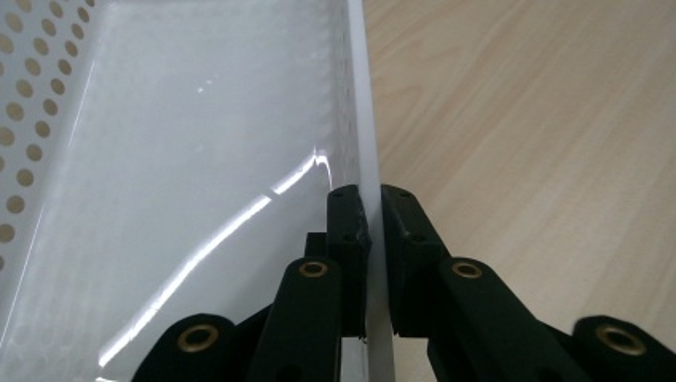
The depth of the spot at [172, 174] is one hundred eighty-eight millimetres.
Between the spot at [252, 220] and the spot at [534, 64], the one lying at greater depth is the spot at [534, 64].
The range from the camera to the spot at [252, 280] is one hundred sixty-four millimetres.
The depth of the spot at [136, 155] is one hundred ninety-four millimetres.
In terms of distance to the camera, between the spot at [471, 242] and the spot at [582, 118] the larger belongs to the spot at [582, 118].
